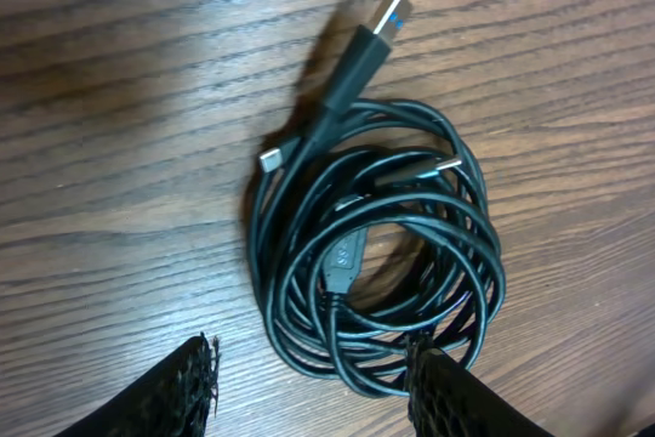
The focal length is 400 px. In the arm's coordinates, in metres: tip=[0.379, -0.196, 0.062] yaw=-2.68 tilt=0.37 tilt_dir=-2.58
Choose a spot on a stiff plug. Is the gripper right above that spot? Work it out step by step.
Stiff plug: at (351, 73)
Spot straight below the gripper: (255, 248)
Offset right in the image ≈ 0.028 m
Offset up in the image ≈ 0.062 m
Image right, in the arm's axes = (cos(yaw), sin(yaw)) = (cos(-2.68), sin(-2.68)) = (-0.895, -0.445)
Image up, in the arm's axes = (-sin(yaw), cos(yaw)) = (0.445, -0.895)
Move = offset right × image right + offset up × image up = 0.028 × (-0.895, -0.445) + 0.062 × (0.445, -0.895) = (0.003, -0.068) m
New position = tip + move = (0.379, -0.196) + (0.003, -0.068) = (0.382, -0.264) m
Distance to move = √(0.003² + (-0.068)²) = 0.068 m
Lined up (within 0.02 m)? 0.068 ≥ 0.02, so no
